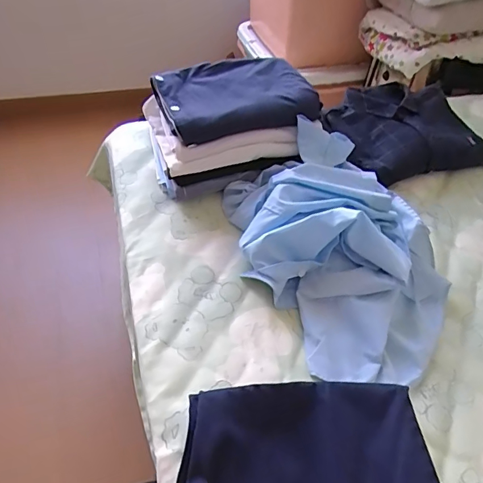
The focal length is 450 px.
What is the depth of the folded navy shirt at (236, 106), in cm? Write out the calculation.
Opposite edges: (161, 111), (309, 83)
Real size ≈ 28.2 cm
Size in the image = √((309 − 161)² + (111 − 83)²) = 151 px
Distance from the camera = focal length × real size ÷ size in the image = 450 × 28.2 ÷ 151 = 84.0 cm
